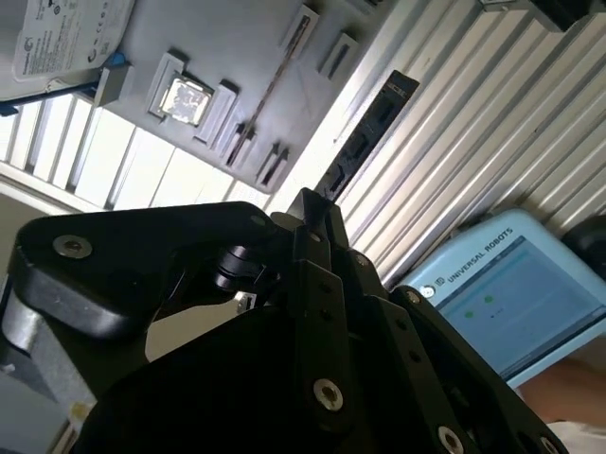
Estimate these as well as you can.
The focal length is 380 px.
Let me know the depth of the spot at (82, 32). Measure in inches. ~9.4 inches
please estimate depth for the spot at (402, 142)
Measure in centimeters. ~35.1 centimeters
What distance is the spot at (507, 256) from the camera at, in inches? ~14.8 inches
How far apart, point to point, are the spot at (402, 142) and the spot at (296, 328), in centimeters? ~31.0 centimeters
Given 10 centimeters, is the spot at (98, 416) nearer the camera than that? yes
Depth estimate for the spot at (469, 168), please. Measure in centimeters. ~36.3 centimeters
